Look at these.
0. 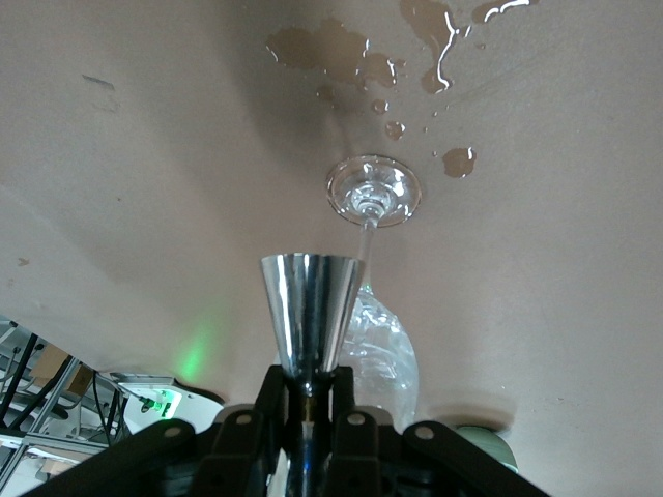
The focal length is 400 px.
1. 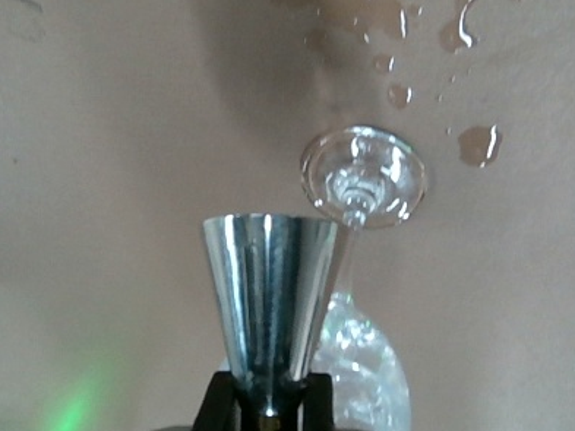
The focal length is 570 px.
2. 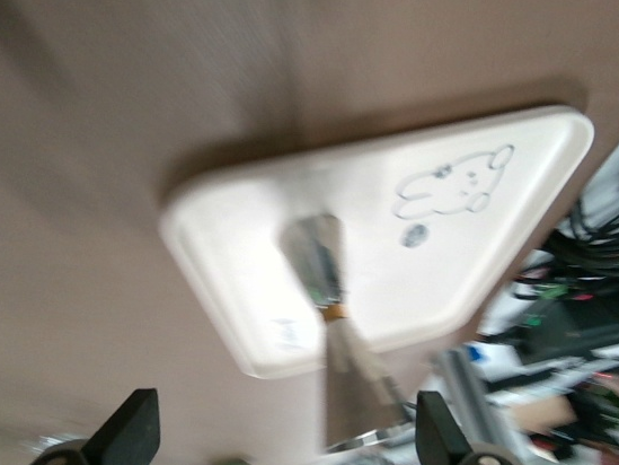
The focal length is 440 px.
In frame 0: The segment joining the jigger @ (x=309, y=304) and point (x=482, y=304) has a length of 293 millimeters.
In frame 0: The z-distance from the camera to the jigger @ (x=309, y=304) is 137 millimeters.
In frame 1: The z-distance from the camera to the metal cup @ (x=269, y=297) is 140 millimeters.
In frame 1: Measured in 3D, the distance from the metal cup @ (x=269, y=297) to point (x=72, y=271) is 344 millimeters.
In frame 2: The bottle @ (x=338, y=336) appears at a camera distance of 199 millimeters.
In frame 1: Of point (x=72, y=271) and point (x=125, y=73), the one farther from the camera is point (x=72, y=271).
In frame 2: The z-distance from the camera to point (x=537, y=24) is 170 millimeters.
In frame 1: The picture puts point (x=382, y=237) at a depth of 338 millimeters.
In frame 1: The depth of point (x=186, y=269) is 407 millimeters.
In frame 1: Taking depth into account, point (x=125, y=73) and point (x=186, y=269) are 155 millimeters apart.
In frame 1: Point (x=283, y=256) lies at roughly 139 millimeters from the camera.
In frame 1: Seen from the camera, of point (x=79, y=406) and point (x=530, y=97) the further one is point (x=79, y=406).
